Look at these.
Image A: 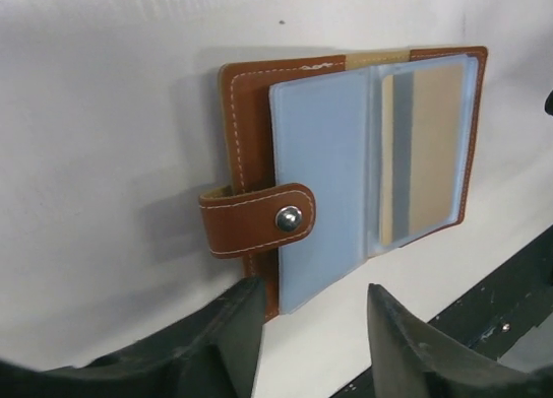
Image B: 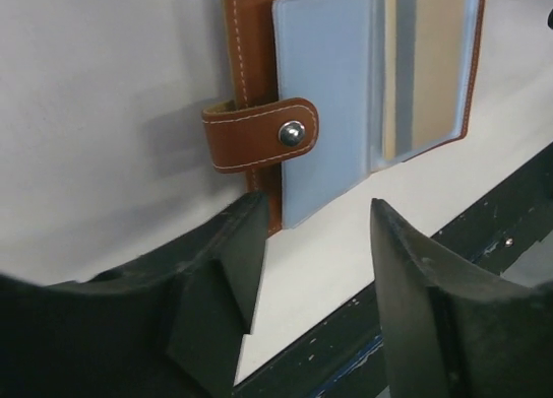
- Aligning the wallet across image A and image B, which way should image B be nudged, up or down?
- down
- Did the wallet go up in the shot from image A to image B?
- yes
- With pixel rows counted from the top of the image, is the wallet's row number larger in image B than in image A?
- no
